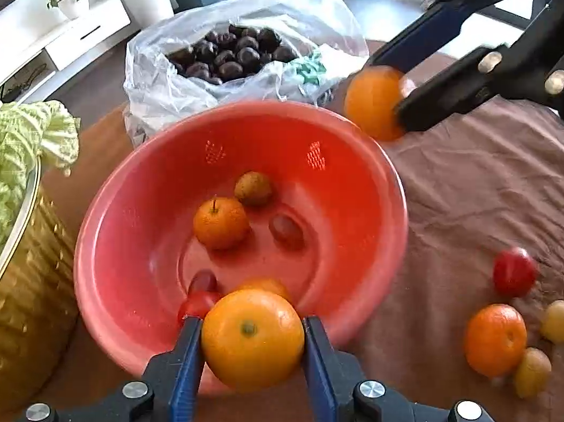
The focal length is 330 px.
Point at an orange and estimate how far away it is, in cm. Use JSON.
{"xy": [252, 338], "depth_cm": 9.7}
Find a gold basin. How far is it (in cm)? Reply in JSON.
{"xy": [9, 329], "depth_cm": 15.9}
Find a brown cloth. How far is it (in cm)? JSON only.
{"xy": [502, 199], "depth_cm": 20.0}
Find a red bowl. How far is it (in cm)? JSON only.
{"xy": [133, 199], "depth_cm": 22.5}
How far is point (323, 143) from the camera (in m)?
0.209
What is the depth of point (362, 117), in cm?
13.3
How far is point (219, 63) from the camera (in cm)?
32.6
